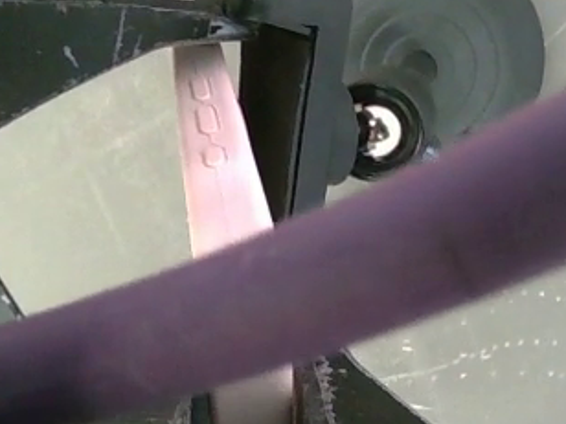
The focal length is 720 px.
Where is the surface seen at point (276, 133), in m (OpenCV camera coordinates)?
(-0.001, -0.017, 0.160)

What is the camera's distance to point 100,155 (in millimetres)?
370

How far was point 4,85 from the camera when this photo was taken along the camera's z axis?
9.3 cm

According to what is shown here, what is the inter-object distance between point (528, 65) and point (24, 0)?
29.0 centimetres

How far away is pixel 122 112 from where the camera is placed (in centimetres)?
36.4

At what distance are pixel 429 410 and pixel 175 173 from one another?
0.611 ft

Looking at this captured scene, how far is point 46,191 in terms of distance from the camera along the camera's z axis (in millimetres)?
376

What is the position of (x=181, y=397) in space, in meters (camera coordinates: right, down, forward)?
(-0.013, 0.023, 0.091)

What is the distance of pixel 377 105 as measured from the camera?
179 millimetres

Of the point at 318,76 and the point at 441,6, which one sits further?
the point at 441,6

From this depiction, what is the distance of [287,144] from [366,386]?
2.85 inches

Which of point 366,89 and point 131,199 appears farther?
point 131,199

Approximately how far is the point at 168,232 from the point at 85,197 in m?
0.05

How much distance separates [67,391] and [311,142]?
8.9cm

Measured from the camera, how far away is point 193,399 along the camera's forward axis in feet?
0.31

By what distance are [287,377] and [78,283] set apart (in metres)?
0.31

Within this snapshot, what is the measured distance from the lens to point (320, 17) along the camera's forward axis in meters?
0.15

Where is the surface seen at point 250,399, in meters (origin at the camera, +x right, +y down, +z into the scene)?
(-0.004, 0.025, 0.097)

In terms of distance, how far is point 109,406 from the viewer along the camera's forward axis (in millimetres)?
85

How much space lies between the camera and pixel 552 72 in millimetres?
348

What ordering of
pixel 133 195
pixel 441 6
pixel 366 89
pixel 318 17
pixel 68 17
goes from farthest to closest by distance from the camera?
pixel 133 195
pixel 441 6
pixel 366 89
pixel 318 17
pixel 68 17

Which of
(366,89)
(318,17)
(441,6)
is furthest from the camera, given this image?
(441,6)

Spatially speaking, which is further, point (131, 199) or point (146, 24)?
point (131, 199)
